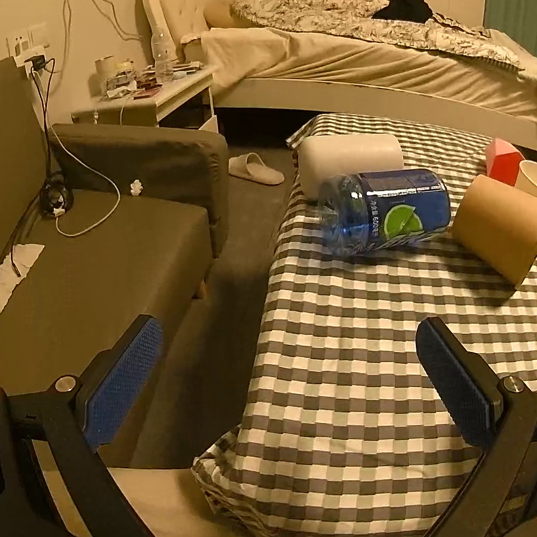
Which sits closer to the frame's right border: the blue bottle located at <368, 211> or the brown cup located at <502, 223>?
The brown cup

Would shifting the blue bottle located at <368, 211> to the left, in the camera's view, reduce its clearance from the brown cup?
No

